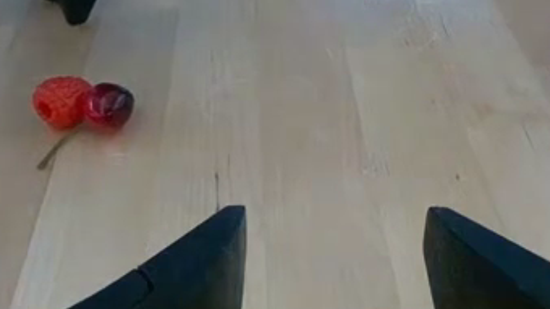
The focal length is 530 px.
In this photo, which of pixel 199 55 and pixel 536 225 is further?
pixel 199 55

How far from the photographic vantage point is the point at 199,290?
0.072 m

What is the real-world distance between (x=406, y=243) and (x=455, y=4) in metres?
0.169

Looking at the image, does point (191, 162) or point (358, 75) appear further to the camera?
point (358, 75)

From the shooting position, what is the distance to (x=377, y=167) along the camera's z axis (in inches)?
8.86

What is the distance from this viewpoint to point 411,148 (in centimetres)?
23.2

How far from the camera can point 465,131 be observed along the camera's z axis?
23.6cm

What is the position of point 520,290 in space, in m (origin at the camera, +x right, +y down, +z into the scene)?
(0.033, 0.018, 0.069)

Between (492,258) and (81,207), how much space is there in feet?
0.589

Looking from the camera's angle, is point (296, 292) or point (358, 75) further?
point (358, 75)

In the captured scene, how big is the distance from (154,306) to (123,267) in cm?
14.2

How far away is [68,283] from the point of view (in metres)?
0.196

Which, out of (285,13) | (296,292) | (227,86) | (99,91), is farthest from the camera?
(285,13)

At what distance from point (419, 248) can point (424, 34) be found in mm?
136

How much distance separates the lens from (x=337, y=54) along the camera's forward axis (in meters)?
0.276

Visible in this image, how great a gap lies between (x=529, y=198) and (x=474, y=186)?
22 millimetres

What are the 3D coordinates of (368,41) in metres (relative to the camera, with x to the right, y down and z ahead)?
(0.051, -0.062, 0.282)

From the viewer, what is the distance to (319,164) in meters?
0.228

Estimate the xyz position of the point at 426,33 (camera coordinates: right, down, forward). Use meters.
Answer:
(0.084, -0.067, 0.286)

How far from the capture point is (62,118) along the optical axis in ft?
0.789

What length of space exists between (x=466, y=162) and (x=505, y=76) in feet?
0.209

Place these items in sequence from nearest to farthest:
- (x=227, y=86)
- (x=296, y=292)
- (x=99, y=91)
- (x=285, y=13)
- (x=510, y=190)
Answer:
(x=296, y=292) → (x=510, y=190) → (x=99, y=91) → (x=227, y=86) → (x=285, y=13)

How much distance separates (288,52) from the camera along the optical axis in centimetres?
27.9
